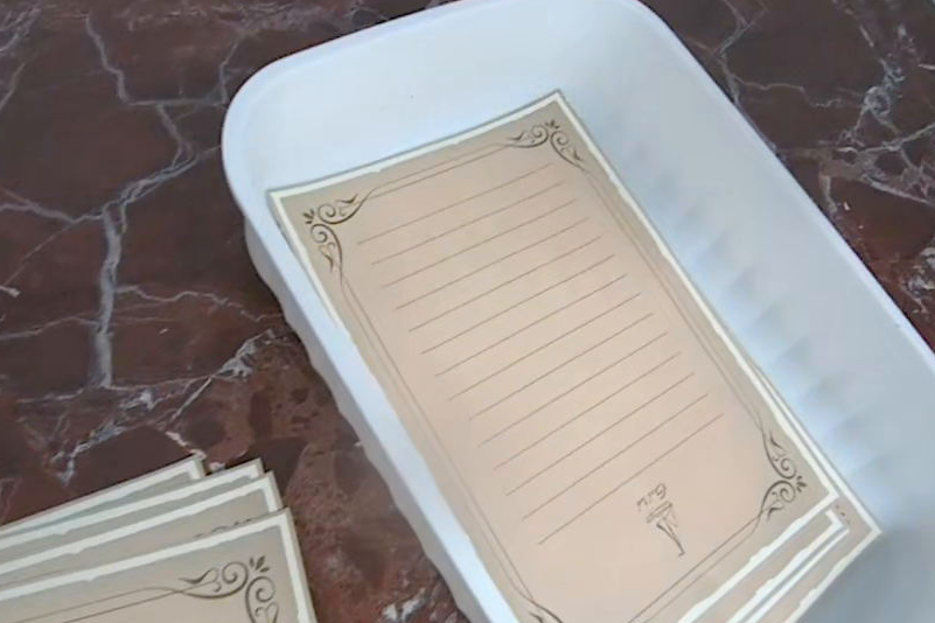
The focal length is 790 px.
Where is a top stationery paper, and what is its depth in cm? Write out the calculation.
Position in the image: (625, 464)
Endpoints: (426, 147), (713, 602)
Size in the image = sqrt((713 - 426)**2 + (602 - 147)**2) = 538 px
True size ~ 25.1 cm
Depth = focal length * true size / size in the image = 790 * 25.1 / 538 = 36.9 cm
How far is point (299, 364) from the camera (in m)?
0.347
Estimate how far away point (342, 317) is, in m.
0.356
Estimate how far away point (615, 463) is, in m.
0.368
